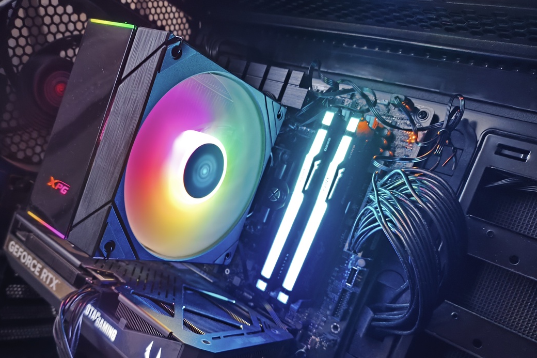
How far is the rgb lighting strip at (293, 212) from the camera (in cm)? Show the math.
Opposite edges: (323, 128), (266, 278)
Physical size ≈ 10.8 cm
Size in pixels = sqrt((323 - 266)^2 + (278 - 128)^2) = 160 px
Focal length ≈ 430 px
Distance from the camera = focal length * physical size / size in pixels = 430 * 10.8 / 160 = 29.0 cm
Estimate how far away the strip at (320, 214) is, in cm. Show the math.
Opposite edges: (355, 116), (287, 291)
Physical size ≈ 12.1 cm
Size in pixels = sqrt((355 - 287)^2 + (291 - 116)^2) = 188 px
Distance from the camera = focal length * physical size / size in pixels = 430 * 12.1 / 188 = 27.7 cm
